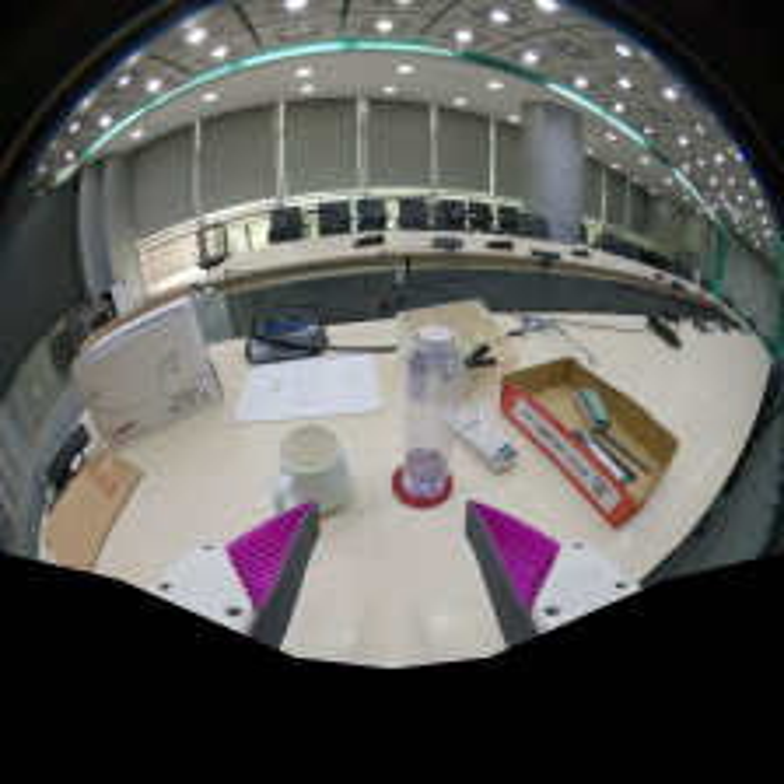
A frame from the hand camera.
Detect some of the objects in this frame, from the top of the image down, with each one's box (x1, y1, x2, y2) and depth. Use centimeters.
black office chair: [357, 200, 388, 231], 436.0 cm
black office chair: [399, 200, 427, 231], 439.1 cm
black office chair: [434, 200, 466, 231], 478.7 cm
black office chair: [318, 203, 350, 234], 371.3 cm
black office chair: [469, 203, 494, 231], 497.2 cm
black office chair: [270, 206, 304, 245], 387.3 cm
black office chair: [497, 206, 518, 234], 504.7 cm
black office chair: [514, 214, 550, 238], 302.5 cm
black office chair: [595, 234, 626, 256], 292.0 cm
white box: [396, 301, 518, 392], 64.6 cm
white paper sheet: [234, 354, 382, 424], 61.4 cm
red cardboard box: [500, 360, 679, 528], 58.4 cm
white remote control: [455, 410, 518, 472], 45.8 cm
white mug: [273, 424, 350, 511], 40.8 cm

